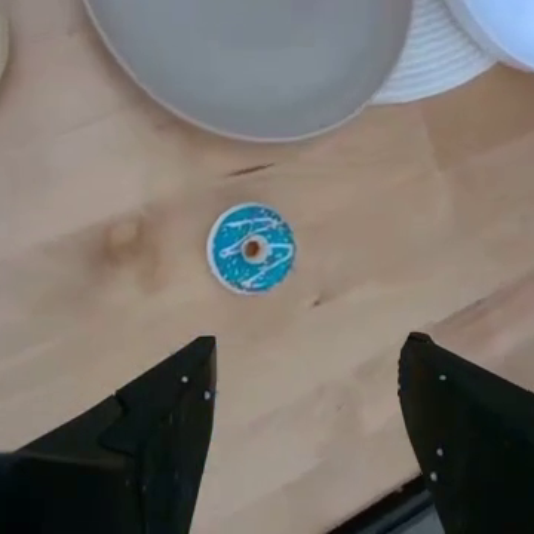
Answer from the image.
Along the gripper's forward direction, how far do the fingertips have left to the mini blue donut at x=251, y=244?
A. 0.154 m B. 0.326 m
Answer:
A
